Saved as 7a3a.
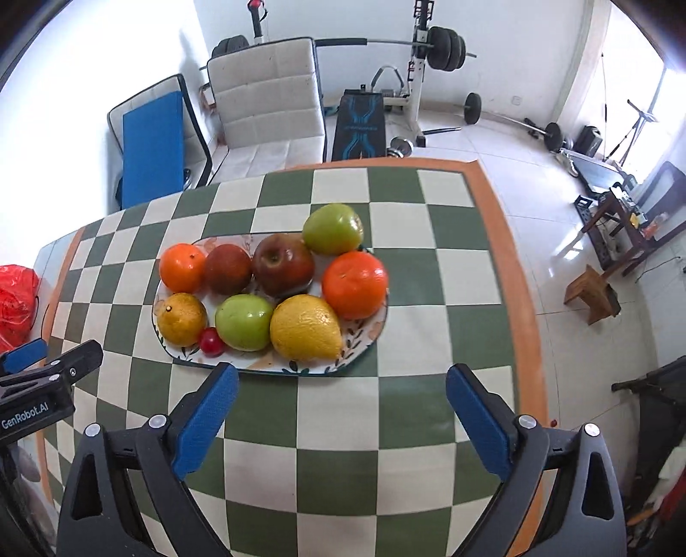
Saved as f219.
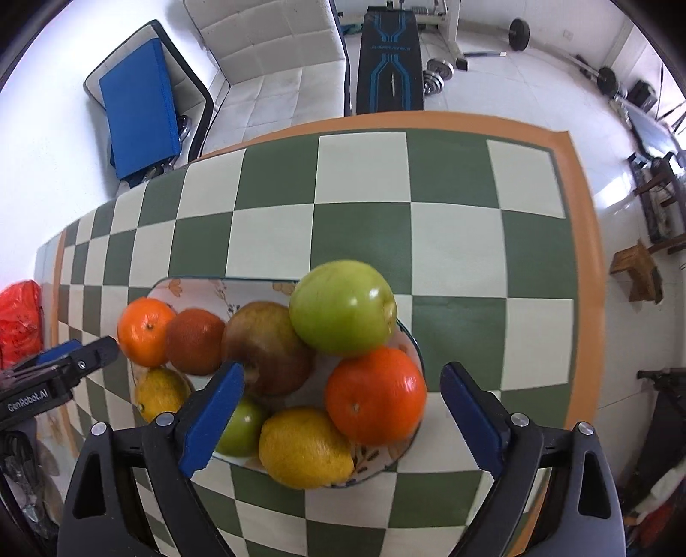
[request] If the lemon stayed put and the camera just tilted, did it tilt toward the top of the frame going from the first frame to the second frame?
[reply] yes
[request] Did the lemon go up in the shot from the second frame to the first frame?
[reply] yes
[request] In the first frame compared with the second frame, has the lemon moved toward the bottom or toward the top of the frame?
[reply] toward the top
